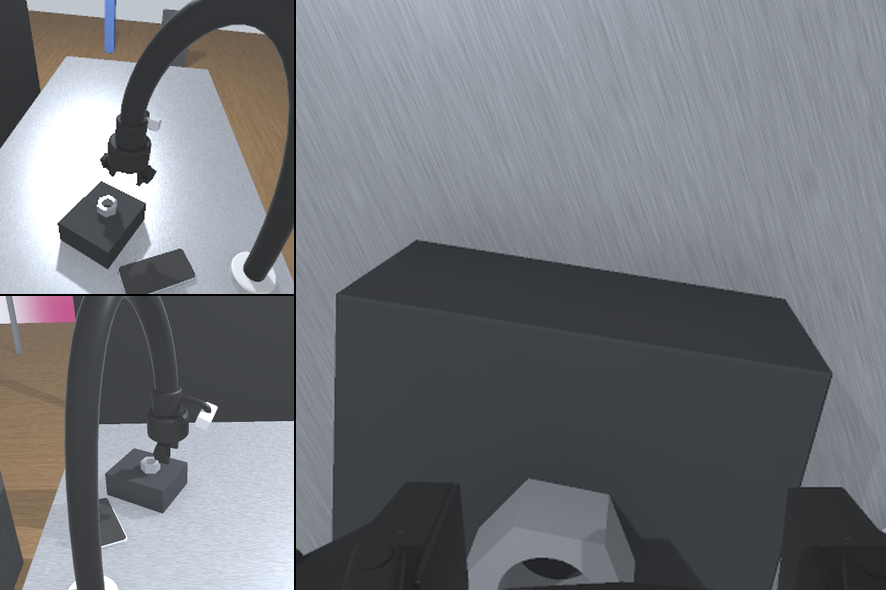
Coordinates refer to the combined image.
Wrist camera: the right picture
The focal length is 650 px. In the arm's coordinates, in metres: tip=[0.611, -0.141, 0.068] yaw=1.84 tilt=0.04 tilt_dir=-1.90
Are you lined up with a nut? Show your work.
Nut: at (550, 532)
Going straight down, the gripper lands at: (631, 382)
Error right in the image ≈ -0.019 m
Error up in the image ≈ -0.031 m
Image right, in the arm's axes = (cos(yaw), sin(yaw)) = (cos(1.84), sin(1.84)) = (-0.266, 0.964)
Image up, in the arm's axes = (-sin(yaw), cos(yaw)) = (-0.964, -0.266)
Move = error right * image right + error up * image up = -0.019 * (-0.266, 0.964) + (-0.031) * (-0.964, -0.266) = (0.035, -0.010) m
Goal = tip + move = (0.611, -0.141) + (0.035, -0.010) = (0.646, -0.151) m
Length of the move = sqrt(0.035^2 + (-0.010)^2) = 0.036 m
Lined up (within 0.02 m)? 0.036 >= 0.02, so no
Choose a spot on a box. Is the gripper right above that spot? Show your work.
Box: at (579, 403)
Going straight down, the gripper lands at: (631, 382)
Error right in the image ≈ -0.013 m
Error up in the image ≈ -0.007 m
Image right, in the arm's axes = (cos(yaw), sin(yaw)) = (cos(1.84), sin(1.84)) = (-0.266, 0.964)
Image up, in the arm's axes = (-sin(yaw), cos(yaw)) = (-0.964, -0.266)
Move = error right * image right + error up * image up = -0.013 * (-0.266, 0.964) + (-0.007) * (-0.964, -0.266) = (0.010, -0.011) m
Goal = tip + move = (0.611, -0.141) + (0.010, -0.011) = (0.621, -0.152) m
Length of the move = sqrt(0.010^2 + (-0.011)^2) = 0.015 m
Lined up (within 0.02 m)? 0.015 < 0.02, so yes
